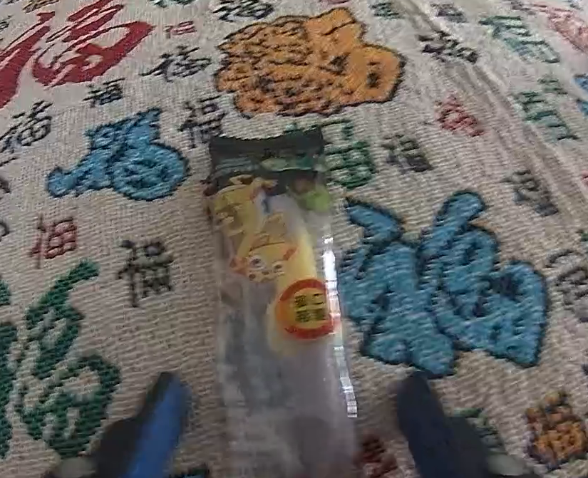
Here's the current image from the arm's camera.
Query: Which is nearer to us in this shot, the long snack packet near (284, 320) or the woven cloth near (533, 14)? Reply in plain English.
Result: Closer: the long snack packet
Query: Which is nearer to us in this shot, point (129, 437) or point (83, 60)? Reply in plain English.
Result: Closer: point (129, 437)
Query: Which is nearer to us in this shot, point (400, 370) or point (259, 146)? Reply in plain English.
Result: Closer: point (400, 370)
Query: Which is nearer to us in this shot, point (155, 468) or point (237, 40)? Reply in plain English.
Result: Closer: point (155, 468)
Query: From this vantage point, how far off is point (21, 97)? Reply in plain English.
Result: Roughly 19.9 cm.
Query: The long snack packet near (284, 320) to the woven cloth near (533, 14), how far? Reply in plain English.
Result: Around 28.3 cm, point to point.
